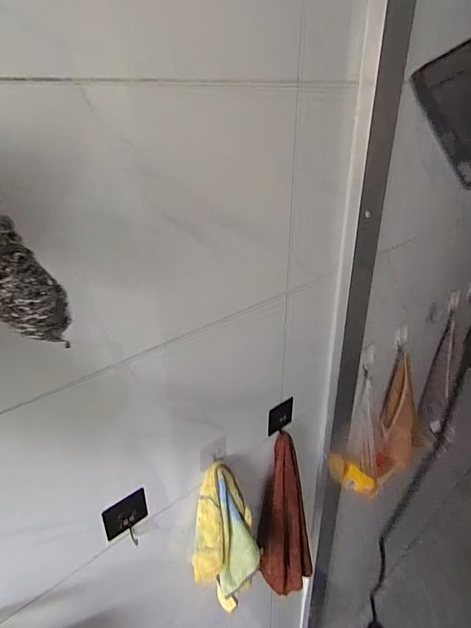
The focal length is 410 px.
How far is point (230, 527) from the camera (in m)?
0.714
